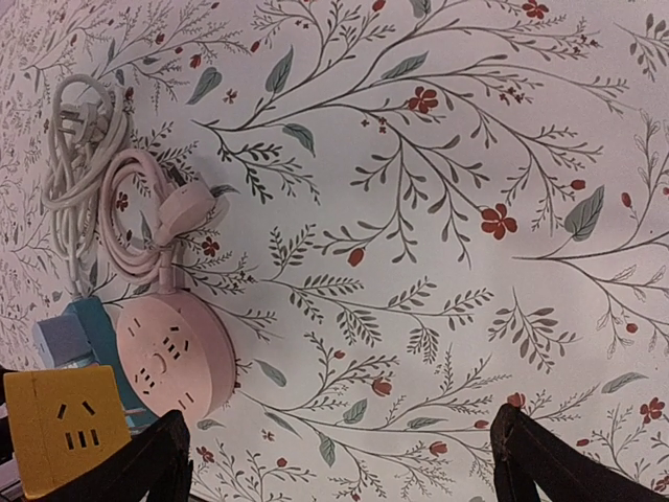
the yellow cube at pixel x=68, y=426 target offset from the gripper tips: left by 12.1 cm; down by 3.3 cm; forward by 0.9 cm
